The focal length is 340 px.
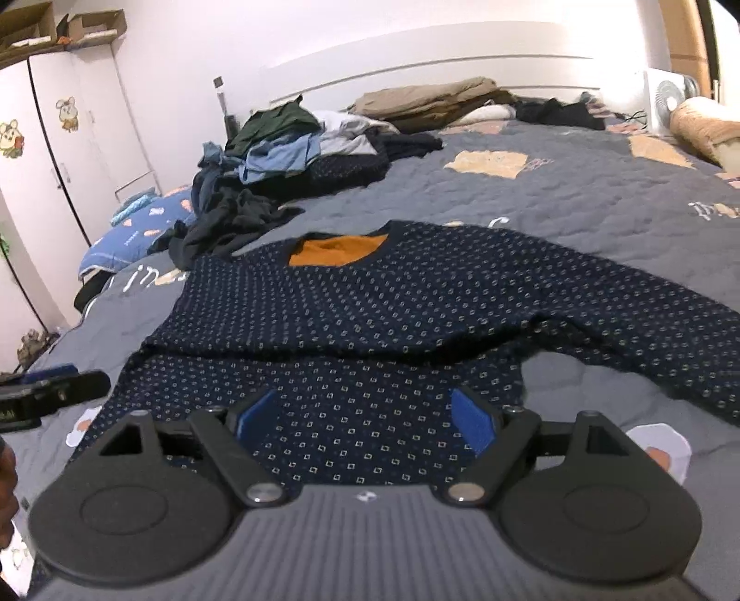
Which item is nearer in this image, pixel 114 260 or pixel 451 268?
pixel 451 268

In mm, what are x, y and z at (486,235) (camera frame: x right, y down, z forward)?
(149, -92, 398)

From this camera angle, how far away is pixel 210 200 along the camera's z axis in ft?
2.046

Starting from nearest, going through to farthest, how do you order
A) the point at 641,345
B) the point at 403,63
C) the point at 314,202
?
1. the point at 641,345
2. the point at 314,202
3. the point at 403,63

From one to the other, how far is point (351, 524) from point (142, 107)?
8.920 ft

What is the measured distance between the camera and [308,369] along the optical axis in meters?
0.299

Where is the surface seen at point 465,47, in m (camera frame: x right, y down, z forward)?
(0.470, -1.233, 1.222)

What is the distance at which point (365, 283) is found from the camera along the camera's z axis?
373 millimetres

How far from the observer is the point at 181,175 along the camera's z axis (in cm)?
203.8

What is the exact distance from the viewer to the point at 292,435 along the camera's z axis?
24.3cm

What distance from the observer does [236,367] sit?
1.093 feet

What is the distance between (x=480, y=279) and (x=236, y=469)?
12.36 inches

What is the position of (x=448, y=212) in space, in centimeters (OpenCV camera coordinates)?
(13.2, -15.6, 52.5)

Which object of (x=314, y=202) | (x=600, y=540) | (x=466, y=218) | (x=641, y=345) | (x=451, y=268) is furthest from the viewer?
(x=314, y=202)

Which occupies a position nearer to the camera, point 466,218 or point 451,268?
point 451,268

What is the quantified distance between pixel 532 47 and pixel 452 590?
1.867 m

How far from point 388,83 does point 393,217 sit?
125.6cm

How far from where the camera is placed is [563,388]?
231 millimetres

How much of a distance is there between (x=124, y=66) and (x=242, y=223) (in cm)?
233.6

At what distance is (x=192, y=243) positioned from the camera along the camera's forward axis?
1.914 feet

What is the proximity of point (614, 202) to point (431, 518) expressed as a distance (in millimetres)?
587

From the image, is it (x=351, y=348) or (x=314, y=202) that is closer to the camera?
(x=351, y=348)

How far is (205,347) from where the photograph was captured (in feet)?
1.145
